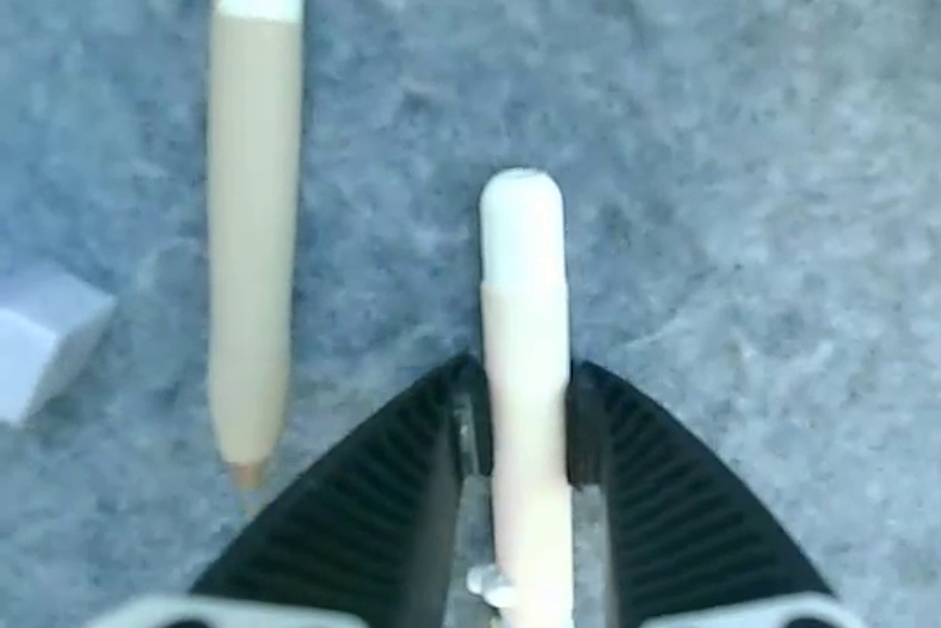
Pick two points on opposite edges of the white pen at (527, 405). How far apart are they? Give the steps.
Real size ≈ 1.1 cm
Opposite edges: (491, 406), (565, 404)
Apparent size = √((565 − 491)² + (406 − 404)²) = 74 px
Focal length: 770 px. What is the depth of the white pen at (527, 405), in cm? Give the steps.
Distance from the camera = focal length × real size ÷ apparent size = 770 × 1.1 ÷ 74 = 11.4 cm
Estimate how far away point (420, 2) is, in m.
0.108
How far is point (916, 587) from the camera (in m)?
0.135
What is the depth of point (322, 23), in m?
0.109
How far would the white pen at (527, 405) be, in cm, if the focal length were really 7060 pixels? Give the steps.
Distance from the camera = focal length × real size ÷ apparent size = 7060 × 1.1 ÷ 74 = 104.9 cm
